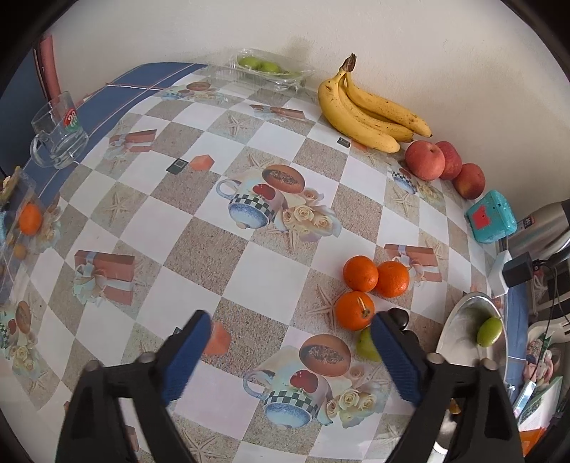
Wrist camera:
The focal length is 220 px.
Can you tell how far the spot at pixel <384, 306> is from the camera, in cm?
22 cm.
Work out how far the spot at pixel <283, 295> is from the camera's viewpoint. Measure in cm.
20 cm.
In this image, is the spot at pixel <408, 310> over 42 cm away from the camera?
No.
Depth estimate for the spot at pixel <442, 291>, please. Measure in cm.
24 cm.
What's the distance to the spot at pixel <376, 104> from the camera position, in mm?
292 mm.
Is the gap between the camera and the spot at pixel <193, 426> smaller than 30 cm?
Yes.
